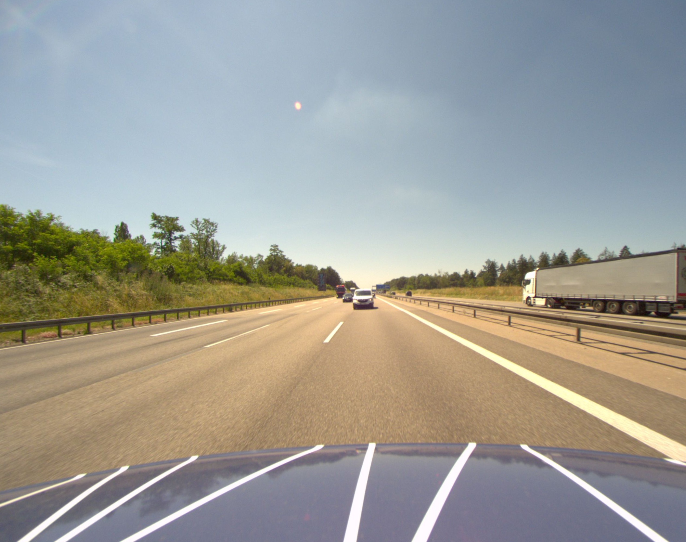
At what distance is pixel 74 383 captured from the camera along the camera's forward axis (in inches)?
256

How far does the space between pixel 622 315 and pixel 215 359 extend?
22.4m

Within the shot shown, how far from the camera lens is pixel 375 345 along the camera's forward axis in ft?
28.6

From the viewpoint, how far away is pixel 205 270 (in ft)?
160

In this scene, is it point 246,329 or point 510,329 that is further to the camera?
point 246,329

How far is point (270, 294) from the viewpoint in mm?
51354

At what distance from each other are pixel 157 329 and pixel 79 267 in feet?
31.3

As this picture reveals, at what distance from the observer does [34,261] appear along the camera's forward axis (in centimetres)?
2156

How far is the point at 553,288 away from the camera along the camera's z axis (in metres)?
25.2

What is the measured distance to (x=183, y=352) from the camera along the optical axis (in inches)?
375

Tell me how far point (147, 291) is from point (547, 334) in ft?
88.7

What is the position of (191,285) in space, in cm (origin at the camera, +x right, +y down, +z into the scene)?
(-1552, 167, 3266)

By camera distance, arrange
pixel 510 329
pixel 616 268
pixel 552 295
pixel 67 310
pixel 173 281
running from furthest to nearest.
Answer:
pixel 173 281, pixel 552 295, pixel 616 268, pixel 67 310, pixel 510 329

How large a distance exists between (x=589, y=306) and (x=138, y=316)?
1304 inches

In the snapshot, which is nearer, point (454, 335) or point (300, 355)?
point (300, 355)

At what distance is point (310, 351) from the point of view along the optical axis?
849 centimetres

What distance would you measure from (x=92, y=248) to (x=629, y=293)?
4293cm

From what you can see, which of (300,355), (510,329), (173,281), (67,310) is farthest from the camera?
(173,281)

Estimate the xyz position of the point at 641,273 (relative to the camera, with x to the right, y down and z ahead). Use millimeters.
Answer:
(18719, 106, 16761)

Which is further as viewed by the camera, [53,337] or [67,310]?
[67,310]

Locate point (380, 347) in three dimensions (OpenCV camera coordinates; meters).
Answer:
(1.11, 2.24, 8.34)

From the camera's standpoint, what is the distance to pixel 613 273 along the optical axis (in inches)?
744

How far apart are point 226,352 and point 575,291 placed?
86.0 ft
